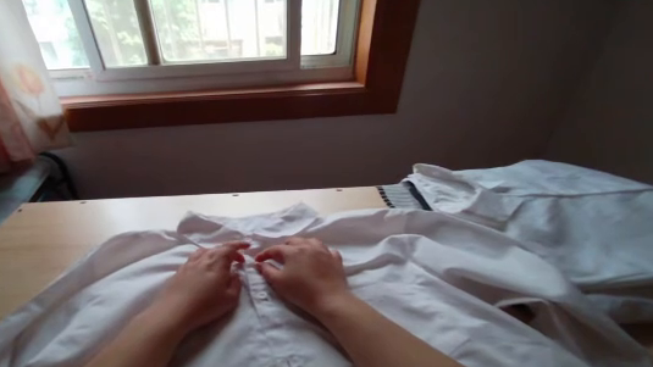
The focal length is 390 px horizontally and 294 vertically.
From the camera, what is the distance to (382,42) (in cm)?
110.4

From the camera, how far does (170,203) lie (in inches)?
24.26

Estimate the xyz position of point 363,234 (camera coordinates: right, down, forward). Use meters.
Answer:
(0.045, 0.091, 0.525)

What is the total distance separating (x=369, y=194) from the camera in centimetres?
67.3

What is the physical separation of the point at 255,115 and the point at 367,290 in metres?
0.898

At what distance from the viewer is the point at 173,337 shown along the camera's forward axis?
30.0 centimetres

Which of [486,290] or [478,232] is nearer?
[486,290]

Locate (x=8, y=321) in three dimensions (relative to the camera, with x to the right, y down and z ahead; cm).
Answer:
(-28.2, 16.2, 28.6)

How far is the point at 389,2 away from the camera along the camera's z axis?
1.045 metres

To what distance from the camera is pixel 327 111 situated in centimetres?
121.6

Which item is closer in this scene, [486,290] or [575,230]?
[486,290]

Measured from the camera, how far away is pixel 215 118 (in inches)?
44.71

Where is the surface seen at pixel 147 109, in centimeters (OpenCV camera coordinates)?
(-50.6, -27.9, 106.4)

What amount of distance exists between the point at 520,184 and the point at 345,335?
44.2 cm

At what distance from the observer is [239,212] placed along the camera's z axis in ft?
1.943

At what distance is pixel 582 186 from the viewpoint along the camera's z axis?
2.140 feet

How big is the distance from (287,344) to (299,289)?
6.7cm

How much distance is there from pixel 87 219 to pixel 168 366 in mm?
378

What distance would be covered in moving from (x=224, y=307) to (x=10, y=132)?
2.757 ft

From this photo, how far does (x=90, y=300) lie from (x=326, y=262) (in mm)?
248
